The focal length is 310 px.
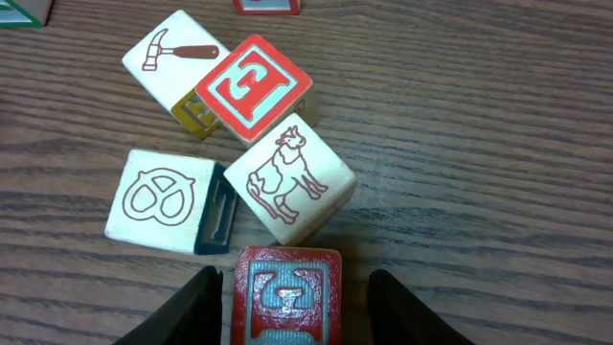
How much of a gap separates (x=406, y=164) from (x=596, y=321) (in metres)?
0.078

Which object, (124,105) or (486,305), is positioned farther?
(124,105)

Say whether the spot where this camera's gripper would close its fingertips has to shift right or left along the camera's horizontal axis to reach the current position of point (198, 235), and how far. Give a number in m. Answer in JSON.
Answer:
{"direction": "left", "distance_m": 0.031}

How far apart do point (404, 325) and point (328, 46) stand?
114 mm

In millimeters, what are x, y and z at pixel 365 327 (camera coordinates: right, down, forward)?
(21, 54, 107)

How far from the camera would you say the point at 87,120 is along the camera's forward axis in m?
0.141

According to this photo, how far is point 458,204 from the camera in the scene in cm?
11.4

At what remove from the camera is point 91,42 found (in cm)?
15.2

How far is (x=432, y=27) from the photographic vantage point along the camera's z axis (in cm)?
13.4

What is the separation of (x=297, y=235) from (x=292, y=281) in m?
0.013

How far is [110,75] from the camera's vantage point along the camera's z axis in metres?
0.146

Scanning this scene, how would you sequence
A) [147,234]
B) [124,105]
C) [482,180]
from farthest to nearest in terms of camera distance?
[124,105], [482,180], [147,234]

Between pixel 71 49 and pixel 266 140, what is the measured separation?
0.128m

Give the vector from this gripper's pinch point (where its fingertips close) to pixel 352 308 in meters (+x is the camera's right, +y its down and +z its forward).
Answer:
(0.018, 0.013, 0.014)

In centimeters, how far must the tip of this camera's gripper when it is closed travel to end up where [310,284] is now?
1.1

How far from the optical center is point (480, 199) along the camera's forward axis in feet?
0.374

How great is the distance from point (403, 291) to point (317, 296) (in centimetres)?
2.2

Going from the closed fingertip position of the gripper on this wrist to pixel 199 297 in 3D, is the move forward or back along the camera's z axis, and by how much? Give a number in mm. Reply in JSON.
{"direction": "back", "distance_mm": 20}

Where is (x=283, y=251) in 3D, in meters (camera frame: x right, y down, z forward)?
(-0.006, 0.022, 0.087)

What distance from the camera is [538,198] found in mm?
112

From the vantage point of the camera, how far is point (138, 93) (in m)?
0.141

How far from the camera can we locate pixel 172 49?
10.9 cm

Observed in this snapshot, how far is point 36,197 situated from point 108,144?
0.038m

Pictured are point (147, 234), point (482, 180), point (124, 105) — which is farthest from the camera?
point (124, 105)

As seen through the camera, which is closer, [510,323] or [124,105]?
[510,323]

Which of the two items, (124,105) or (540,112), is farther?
(124,105)

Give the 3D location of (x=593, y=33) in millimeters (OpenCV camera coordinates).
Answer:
(118, -56, 125)
